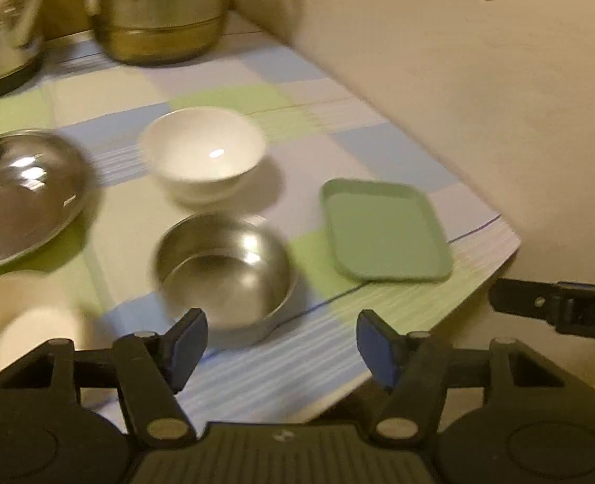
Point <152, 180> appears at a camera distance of 413 mm.
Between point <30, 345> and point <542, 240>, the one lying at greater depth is point <542, 240>.
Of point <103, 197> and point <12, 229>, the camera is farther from point <103, 197>.
